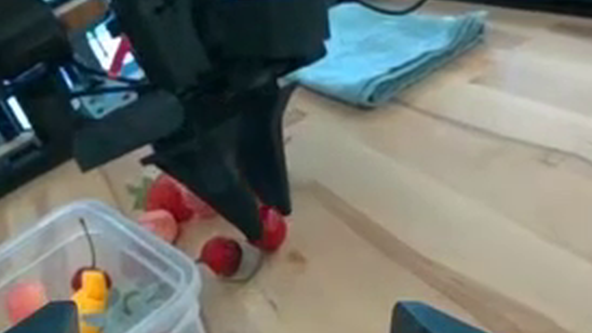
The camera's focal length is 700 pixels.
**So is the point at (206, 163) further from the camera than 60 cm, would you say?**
No

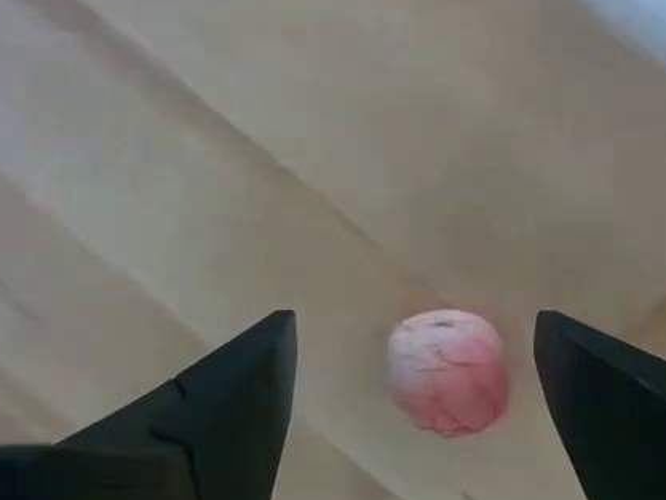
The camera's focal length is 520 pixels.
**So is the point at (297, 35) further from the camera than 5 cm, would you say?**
Yes

